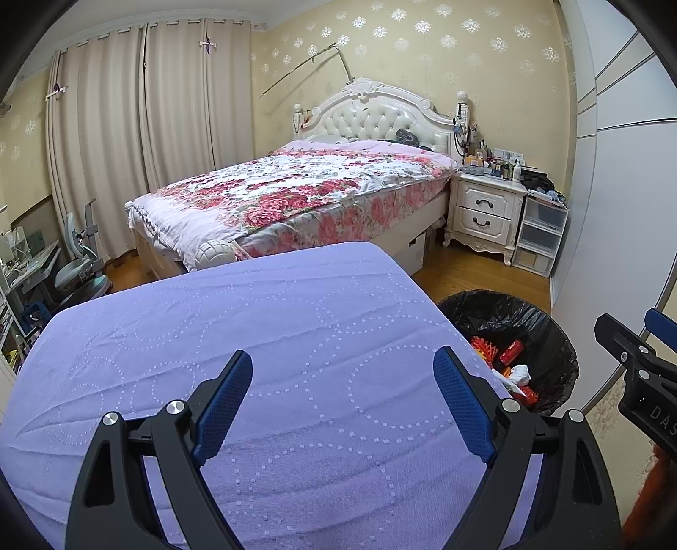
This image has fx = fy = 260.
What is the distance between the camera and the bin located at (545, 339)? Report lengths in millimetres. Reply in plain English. Seen from the camera, the bin located at (545, 339) lies at a depth of 348mm.
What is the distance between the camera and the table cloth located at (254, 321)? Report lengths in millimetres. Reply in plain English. Seen from the camera, the table cloth located at (254, 321) lies at a depth of 295mm.
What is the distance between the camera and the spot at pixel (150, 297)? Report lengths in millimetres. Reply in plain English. Seen from the camera, the spot at pixel (150, 297) lies at a depth of 348mm.
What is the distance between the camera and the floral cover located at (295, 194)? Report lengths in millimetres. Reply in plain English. Seen from the camera, the floral cover located at (295, 194) lies at a depth of 752mm.
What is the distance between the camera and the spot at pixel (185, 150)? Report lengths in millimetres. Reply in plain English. Seen from the camera, the spot at pixel (185, 150) lies at a depth of 2120mm.
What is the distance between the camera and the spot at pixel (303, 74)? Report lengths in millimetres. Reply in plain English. Seen from the camera, the spot at pixel (303, 74) lies at a depth of 2196mm.
